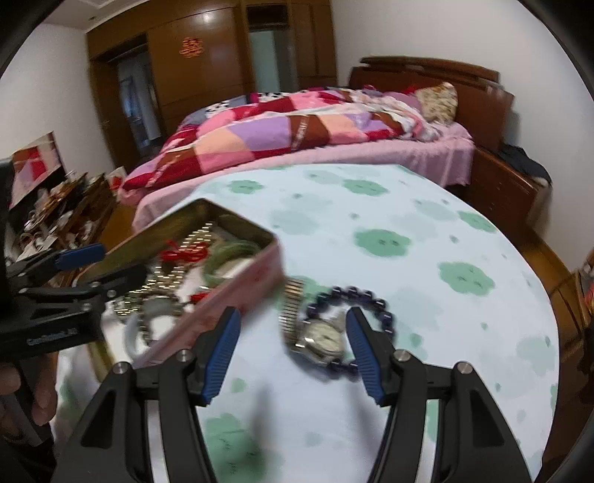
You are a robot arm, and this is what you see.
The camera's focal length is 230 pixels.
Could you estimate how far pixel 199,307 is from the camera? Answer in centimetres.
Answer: Its depth is about 14.8 centimetres.
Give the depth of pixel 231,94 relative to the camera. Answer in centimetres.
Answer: Around 250.0 centimetres.
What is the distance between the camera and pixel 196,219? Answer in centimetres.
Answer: Maybe 28.3 centimetres.
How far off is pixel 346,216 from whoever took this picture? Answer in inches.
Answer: That's 11.1 inches.
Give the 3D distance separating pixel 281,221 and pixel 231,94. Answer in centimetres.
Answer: approx 318.7 centimetres
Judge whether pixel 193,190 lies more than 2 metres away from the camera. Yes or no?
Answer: no
